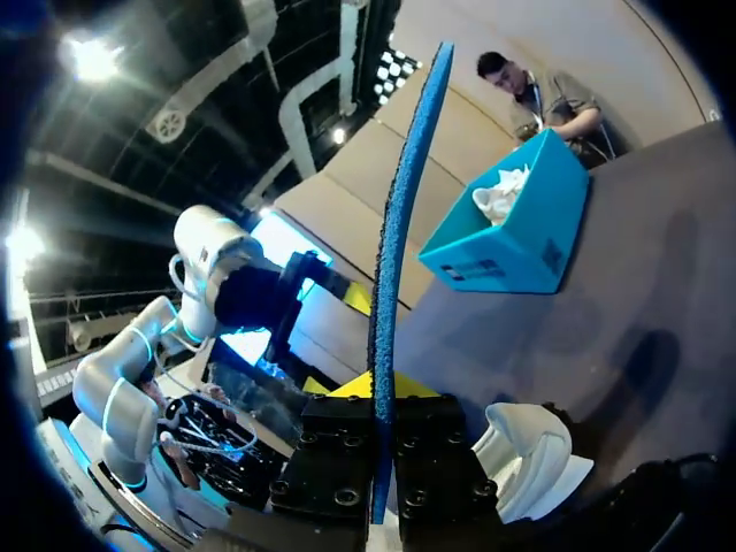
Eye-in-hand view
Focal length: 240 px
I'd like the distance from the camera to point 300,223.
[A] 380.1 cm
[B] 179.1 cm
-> B
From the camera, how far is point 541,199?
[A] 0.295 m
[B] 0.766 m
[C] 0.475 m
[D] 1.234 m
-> A
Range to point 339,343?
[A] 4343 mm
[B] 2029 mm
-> B
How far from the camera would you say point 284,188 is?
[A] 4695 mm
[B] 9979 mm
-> A
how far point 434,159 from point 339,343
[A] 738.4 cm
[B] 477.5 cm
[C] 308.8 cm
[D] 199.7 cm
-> D
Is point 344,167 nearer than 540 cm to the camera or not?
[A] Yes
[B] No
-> A
